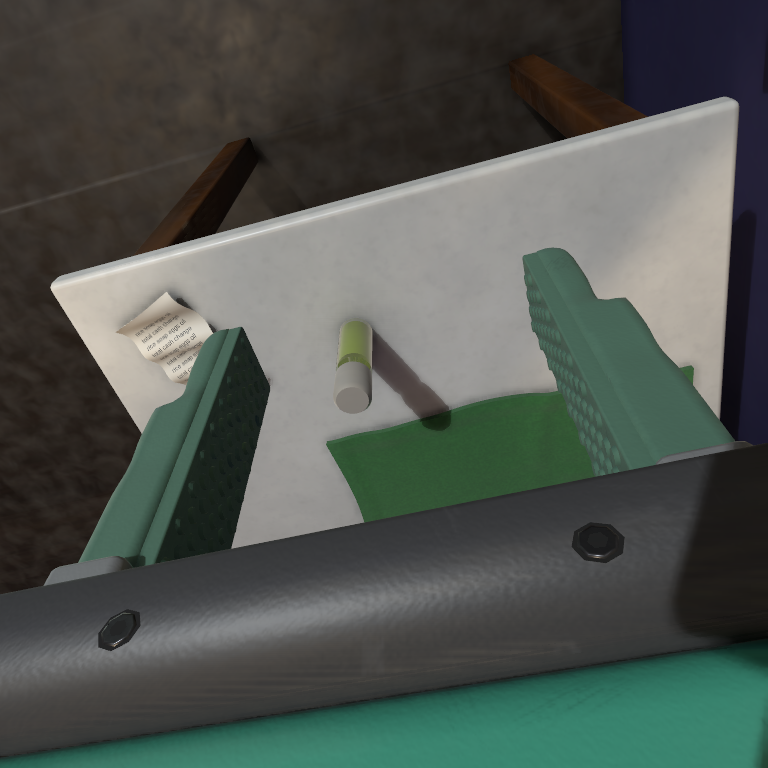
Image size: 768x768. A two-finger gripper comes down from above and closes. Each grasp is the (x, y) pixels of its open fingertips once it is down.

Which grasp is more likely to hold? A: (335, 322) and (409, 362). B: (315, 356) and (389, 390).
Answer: B

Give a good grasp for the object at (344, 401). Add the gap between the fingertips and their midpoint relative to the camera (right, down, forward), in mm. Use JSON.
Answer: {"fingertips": [[319, 370], [388, 374]], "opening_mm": 46, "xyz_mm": [-20, -8, 412]}

